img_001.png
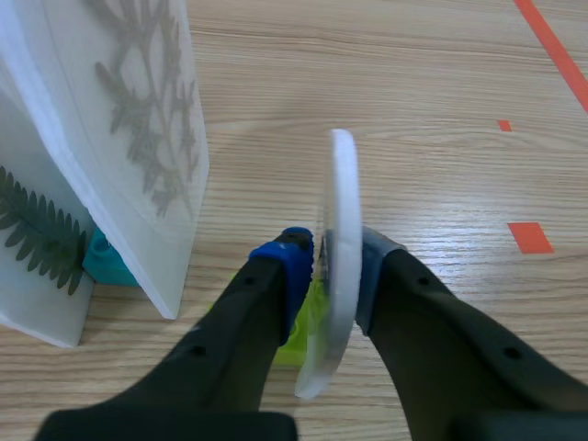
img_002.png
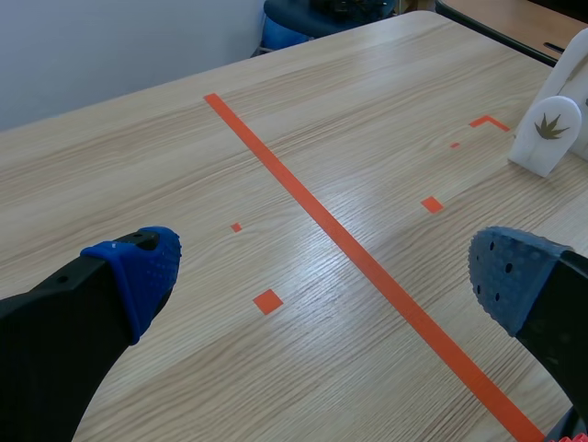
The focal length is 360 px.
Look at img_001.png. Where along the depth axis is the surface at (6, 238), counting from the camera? Approximately 10.3 centimetres.
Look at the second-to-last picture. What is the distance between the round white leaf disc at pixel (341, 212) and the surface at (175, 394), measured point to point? 6.3 centimetres
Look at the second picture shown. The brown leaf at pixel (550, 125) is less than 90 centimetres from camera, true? Yes.
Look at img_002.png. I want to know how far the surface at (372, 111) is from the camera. 51.2 centimetres.
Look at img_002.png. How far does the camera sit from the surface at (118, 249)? The surface at (118, 249) sits about 8.8 centimetres away.
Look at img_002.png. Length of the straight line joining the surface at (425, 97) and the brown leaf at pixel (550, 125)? Roughly 18.5 centimetres.
